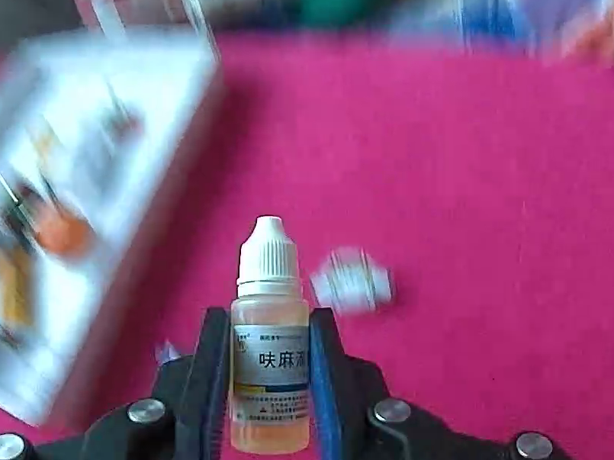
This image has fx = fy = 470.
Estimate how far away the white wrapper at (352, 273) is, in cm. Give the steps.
Physical size: about 3.4 cm
Opposite edges: (352, 249), (352, 312)
Size in the image = 312 - 249 = 63 px
Depth = focal length * physical size / size in the image = 470 * 3.4 / 63 = 25.4 cm
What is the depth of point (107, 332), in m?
0.280
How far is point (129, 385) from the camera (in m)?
0.261
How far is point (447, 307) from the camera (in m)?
0.234
